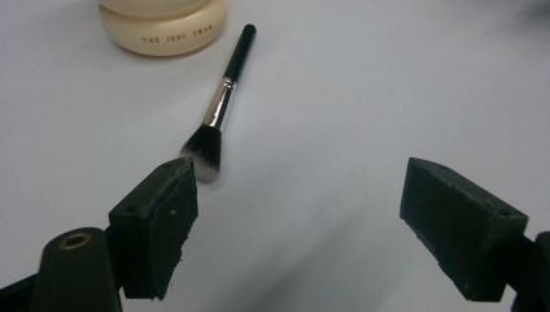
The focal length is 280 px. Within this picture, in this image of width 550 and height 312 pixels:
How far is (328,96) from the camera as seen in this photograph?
8.34 inches

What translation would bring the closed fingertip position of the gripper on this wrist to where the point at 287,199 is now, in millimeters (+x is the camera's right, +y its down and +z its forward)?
(-3, 18, 50)

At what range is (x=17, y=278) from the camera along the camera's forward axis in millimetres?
126

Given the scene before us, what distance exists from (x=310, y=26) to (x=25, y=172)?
0.799 ft

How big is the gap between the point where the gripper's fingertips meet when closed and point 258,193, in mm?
57

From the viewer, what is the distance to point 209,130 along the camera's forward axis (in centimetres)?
17.2

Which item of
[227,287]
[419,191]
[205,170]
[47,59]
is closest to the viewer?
[419,191]

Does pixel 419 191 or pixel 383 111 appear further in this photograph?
pixel 383 111

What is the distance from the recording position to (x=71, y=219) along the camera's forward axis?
0.151 metres

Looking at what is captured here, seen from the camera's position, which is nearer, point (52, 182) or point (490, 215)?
point (490, 215)

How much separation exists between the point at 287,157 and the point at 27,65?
0.218 meters

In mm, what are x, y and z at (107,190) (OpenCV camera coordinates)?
(-97, 20, 162)

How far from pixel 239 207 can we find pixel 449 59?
22.3 centimetres

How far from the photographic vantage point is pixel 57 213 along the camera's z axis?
15.3cm

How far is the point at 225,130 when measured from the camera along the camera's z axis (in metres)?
0.190

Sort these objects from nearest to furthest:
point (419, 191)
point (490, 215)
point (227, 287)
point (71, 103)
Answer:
point (490, 215) → point (419, 191) → point (227, 287) → point (71, 103)

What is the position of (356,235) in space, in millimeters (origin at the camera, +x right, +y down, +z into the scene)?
(44, 43, 153)

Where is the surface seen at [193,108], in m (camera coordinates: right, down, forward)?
(-0.058, -0.034, 0.200)

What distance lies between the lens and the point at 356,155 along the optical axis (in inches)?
7.19

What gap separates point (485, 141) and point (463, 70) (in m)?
0.075

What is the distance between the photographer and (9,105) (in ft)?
0.642

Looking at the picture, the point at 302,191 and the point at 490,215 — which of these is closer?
the point at 490,215

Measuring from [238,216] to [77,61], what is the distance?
188mm

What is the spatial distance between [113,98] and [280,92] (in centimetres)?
12.2

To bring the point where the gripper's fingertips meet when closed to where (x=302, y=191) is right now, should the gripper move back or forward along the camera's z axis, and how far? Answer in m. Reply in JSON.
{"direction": "forward", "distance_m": 0.053}

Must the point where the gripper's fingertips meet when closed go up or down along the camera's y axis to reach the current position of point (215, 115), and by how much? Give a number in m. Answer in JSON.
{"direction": "up", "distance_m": 0.035}

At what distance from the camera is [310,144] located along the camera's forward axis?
18.6cm
